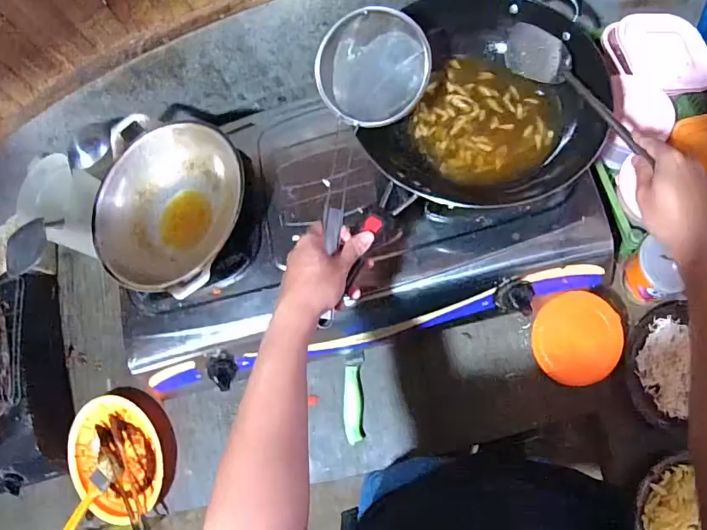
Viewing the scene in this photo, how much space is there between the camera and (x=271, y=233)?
708mm

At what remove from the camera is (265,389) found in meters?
0.413

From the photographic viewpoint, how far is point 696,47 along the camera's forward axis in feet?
2.242

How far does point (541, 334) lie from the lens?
0.644 meters

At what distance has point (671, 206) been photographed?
371 millimetres

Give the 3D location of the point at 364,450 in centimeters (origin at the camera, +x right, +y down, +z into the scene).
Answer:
(1.2, 26.3, 71.3)

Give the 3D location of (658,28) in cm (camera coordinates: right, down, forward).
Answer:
(48.2, -42.5, 70.5)

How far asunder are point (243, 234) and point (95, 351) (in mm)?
386

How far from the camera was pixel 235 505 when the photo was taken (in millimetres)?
352

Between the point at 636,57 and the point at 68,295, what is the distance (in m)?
1.066

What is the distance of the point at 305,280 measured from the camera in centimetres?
49.1

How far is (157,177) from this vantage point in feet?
2.373

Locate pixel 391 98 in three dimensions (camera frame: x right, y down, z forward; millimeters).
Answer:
(41, -202, 610)

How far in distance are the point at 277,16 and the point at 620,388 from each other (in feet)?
2.351

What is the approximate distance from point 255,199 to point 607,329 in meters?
0.509

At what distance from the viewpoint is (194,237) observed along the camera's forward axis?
0.732 meters
